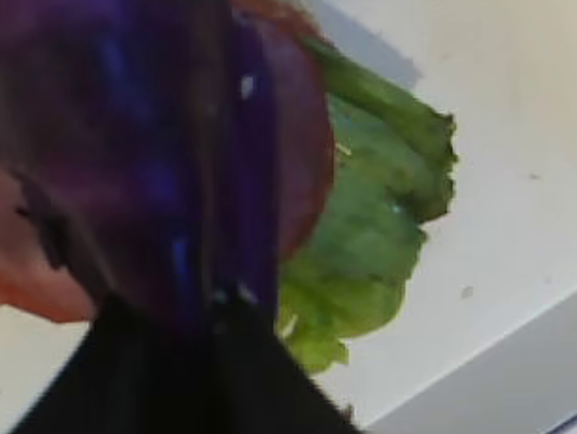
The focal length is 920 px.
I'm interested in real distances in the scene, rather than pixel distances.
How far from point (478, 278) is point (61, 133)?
0.146m

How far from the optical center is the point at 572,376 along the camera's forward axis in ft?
0.733

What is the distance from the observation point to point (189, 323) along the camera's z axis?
107 millimetres

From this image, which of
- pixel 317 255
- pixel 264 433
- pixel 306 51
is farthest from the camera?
pixel 317 255

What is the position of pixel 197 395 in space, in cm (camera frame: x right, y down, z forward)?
(-1.0, 2.0, 10.5)

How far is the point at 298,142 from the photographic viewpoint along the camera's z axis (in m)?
0.153

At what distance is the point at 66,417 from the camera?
8.4cm

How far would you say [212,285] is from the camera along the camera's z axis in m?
0.111

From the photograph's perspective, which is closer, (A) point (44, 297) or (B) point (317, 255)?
(A) point (44, 297)

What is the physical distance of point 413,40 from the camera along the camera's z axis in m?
0.203

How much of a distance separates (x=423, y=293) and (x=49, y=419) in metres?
0.151

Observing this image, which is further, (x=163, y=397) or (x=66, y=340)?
(x=66, y=340)

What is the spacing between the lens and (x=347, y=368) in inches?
8.95

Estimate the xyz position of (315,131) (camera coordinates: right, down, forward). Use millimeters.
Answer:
(5, -14, 154)

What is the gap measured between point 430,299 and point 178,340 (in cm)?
12.9

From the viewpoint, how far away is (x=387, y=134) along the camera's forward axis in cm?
18.1

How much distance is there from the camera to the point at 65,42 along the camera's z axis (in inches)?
4.03

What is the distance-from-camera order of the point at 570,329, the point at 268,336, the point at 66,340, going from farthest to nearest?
the point at 570,329, the point at 66,340, the point at 268,336

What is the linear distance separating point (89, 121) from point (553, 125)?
5.64 inches

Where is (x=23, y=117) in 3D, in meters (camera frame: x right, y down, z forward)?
(-0.030, -0.011, 0.103)

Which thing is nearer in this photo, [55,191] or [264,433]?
[264,433]

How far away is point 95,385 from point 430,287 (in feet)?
0.476

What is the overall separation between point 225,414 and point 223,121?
3.6 cm
